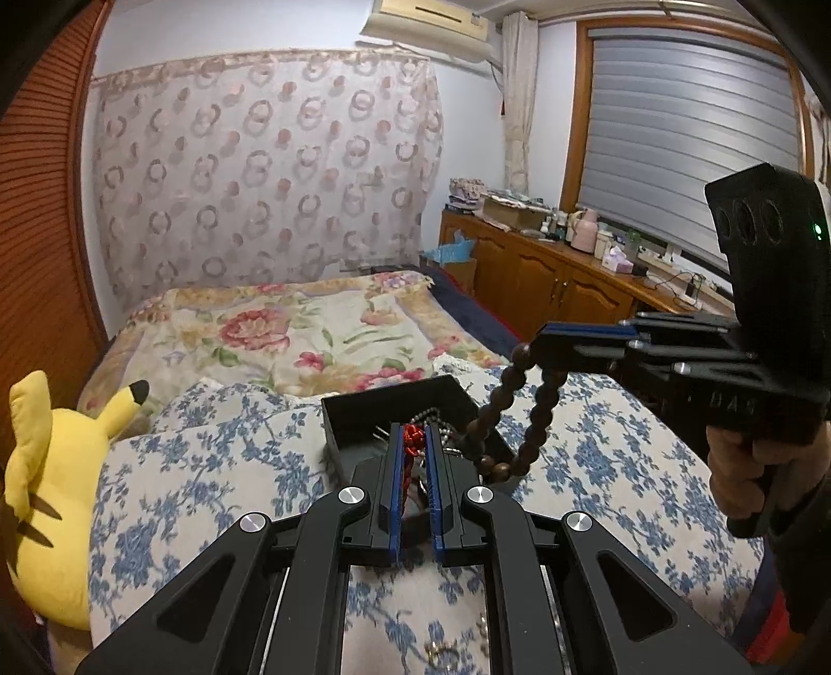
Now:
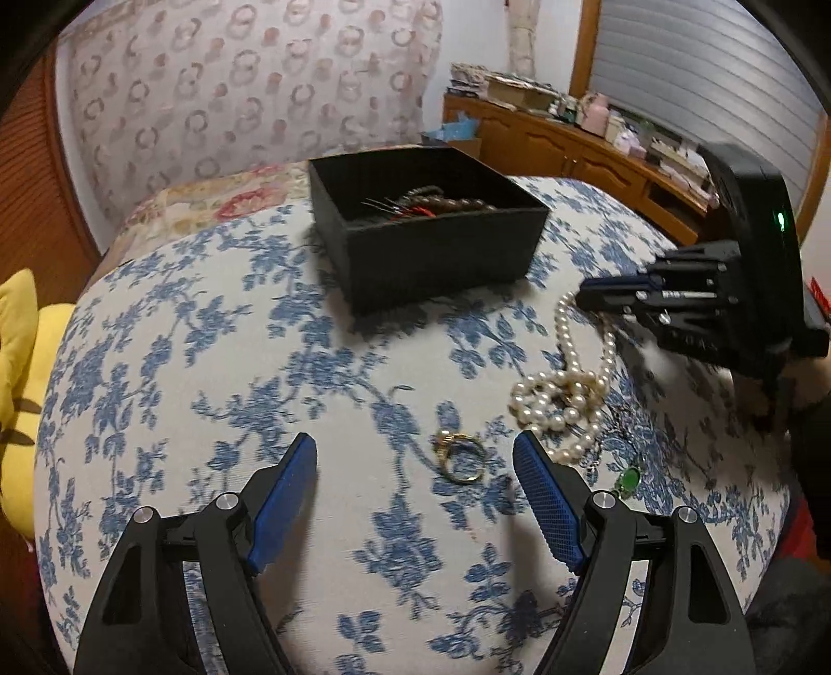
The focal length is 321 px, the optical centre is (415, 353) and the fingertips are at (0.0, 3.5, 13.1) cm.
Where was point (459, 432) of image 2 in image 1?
[443, 641]
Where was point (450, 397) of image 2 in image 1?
[438, 617]
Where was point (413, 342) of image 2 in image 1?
[412, 578]
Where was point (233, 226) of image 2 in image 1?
[253, 429]
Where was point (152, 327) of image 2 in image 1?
[195, 529]
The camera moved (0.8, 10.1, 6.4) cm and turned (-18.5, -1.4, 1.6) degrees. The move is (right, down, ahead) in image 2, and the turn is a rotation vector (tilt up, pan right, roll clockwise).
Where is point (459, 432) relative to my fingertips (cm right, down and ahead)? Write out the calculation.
Match in image 1: (443, 641)
Lens distortion: too large to triangulate
Depth by eye ≈ 14.0 cm
Right of the camera = (x - centre x) · depth / focal length = (459 - 415) · 14.0 / 321 = 1.9 cm
Down from the camera = (y - centre y) · depth / focal length = (432 - 353) · 14.0 / 321 = 3.4 cm
From the fingertips = (right, down, depth) - fingertips = (1.9, 3.4, 14.0) - (0.0, 3.5, 13.1) = (1.9, -0.1, 0.9) cm
Is that point where the fingertips would close? maybe
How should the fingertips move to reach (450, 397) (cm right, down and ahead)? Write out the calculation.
Match in image 1: (438, 617)
Lens distortion: too large to triangulate
Depth by eye ≈ 15.2 cm
Right of the camera = (x - centre x) · depth / focal length = (450 - 415) · 15.2 / 321 = 1.7 cm
Down from the camera = (y - centre y) · depth / focal length = (397 - 353) · 15.2 / 321 = 2.1 cm
From the fingertips = (right, down, depth) - fingertips = (1.7, 2.1, 15.2) - (0.0, 3.5, 13.1) = (1.7, -1.4, 2.1) cm
Is that point where the fingertips would close? no
